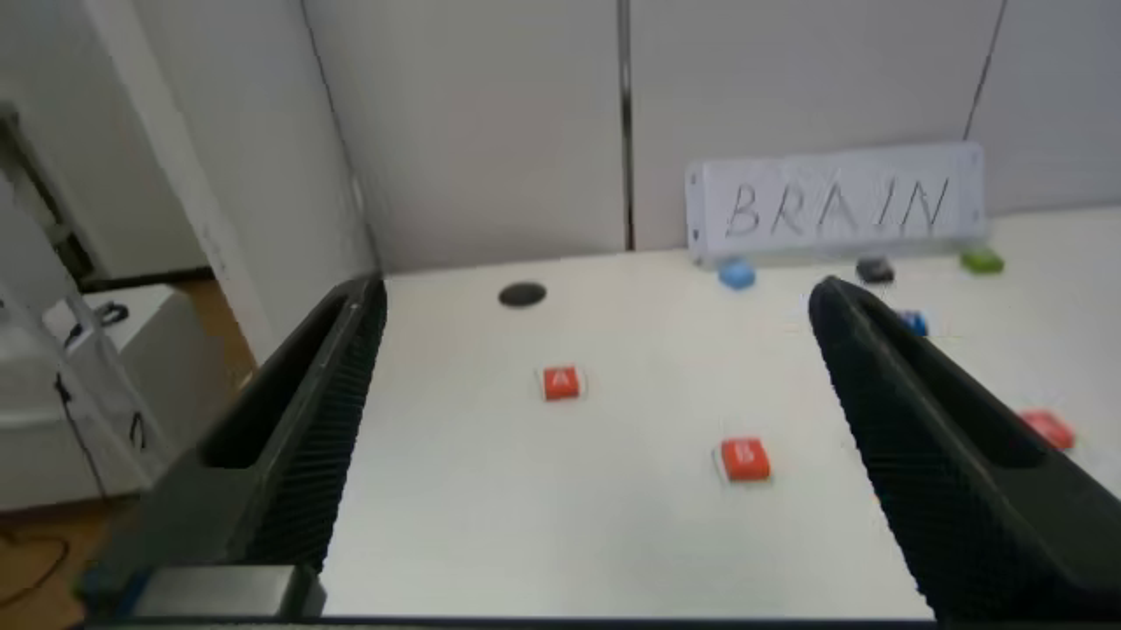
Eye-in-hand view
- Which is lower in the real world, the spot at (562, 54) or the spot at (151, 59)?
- the spot at (562, 54)
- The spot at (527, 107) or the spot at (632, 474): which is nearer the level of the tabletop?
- the spot at (632, 474)
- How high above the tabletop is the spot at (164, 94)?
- 29.4 cm
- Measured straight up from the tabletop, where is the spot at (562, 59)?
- 24.2 cm
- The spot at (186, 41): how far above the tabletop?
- 32.0 cm
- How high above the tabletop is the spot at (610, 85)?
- 21.0 cm
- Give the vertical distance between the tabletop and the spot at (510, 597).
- 0.0 cm
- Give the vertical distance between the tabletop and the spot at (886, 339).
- 29.2 cm
